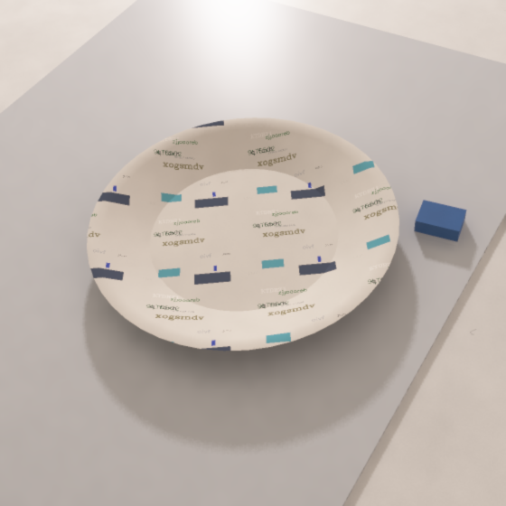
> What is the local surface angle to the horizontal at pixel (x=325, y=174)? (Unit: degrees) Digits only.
24
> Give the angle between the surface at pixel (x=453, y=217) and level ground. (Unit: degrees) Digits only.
0
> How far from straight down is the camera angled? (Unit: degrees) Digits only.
41
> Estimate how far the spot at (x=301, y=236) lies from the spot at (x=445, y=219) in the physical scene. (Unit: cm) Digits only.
8.3
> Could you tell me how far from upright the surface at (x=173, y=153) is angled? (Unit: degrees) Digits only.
65
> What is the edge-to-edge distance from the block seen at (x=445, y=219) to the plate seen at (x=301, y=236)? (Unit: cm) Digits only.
1.3
